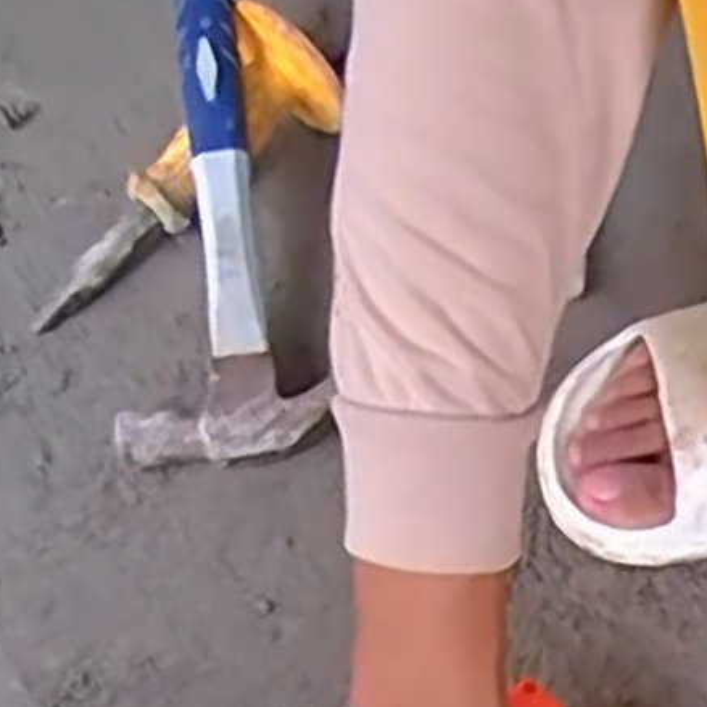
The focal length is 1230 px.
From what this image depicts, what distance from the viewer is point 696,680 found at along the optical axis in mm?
513

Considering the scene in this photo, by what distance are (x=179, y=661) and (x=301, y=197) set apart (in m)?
0.25

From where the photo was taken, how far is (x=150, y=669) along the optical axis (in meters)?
0.54

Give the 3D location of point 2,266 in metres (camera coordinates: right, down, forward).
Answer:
(-0.187, -0.045, 0.676)

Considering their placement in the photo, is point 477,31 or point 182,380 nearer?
point 477,31

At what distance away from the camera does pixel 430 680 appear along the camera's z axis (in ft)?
1.25

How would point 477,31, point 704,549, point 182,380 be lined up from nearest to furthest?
point 477,31, point 704,549, point 182,380

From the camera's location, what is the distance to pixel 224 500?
1.904 ft

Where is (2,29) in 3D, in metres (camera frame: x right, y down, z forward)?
(-0.212, -0.194, 0.783)

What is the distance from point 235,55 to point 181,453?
209 mm

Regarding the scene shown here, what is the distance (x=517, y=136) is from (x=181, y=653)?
298mm

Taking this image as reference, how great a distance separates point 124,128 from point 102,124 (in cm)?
1.3

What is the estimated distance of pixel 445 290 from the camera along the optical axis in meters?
0.36

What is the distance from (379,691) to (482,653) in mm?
39

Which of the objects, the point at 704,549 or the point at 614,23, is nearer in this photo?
the point at 614,23

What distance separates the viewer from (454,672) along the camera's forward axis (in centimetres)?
37.9

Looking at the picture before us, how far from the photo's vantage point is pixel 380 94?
1.174 ft

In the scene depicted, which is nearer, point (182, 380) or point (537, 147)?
point (537, 147)

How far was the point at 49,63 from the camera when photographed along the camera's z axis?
775 mm

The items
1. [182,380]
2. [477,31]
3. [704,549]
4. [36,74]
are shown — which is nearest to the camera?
[477,31]

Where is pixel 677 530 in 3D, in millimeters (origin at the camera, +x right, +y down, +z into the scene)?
(141, 77, 523)

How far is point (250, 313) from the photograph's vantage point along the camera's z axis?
592 millimetres

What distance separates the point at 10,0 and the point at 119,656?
45.5 centimetres
